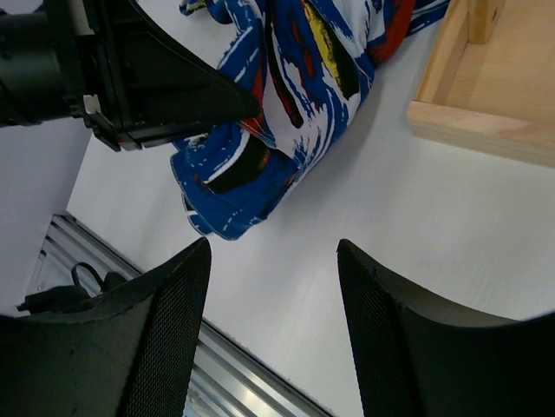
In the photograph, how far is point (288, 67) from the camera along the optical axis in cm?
25.8

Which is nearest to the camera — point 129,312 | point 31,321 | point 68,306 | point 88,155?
point 31,321

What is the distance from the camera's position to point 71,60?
0.546ft

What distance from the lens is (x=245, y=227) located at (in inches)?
10.52

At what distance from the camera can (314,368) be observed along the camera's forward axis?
0.349 m

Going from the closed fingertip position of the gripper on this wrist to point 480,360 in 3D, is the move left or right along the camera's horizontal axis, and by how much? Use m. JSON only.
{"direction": "right", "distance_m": 0.033}

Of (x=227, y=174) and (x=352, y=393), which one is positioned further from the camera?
(x=352, y=393)

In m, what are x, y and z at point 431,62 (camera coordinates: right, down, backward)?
(0.126, -0.120, -0.277)

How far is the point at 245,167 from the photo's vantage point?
235 millimetres

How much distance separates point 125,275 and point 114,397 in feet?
1.611

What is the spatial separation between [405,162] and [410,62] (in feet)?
0.333

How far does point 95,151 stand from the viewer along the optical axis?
0.596 metres

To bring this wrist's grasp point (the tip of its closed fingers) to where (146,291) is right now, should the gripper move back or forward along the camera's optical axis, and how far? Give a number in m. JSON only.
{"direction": "back", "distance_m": 0.061}

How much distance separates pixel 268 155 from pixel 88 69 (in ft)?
0.386

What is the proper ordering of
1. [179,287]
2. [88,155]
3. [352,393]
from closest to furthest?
[179,287] → [352,393] → [88,155]

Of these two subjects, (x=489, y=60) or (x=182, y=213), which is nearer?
(x=489, y=60)

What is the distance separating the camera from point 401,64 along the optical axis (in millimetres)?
341

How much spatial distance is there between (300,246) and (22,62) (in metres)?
0.280

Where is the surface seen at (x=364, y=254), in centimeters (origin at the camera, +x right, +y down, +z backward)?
(3.2, 1.7, -12.7)

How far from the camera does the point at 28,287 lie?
651 mm

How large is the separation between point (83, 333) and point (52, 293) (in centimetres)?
40.6

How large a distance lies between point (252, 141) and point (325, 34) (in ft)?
0.414

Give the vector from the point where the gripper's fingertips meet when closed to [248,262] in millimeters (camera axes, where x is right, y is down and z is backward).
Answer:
(-33, 47, -257)

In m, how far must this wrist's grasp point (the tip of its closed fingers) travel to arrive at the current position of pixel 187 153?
0.118

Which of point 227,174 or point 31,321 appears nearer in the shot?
point 31,321

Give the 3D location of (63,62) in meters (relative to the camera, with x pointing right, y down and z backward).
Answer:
(-0.106, -0.072, -0.166)

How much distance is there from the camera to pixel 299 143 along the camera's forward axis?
0.822 ft
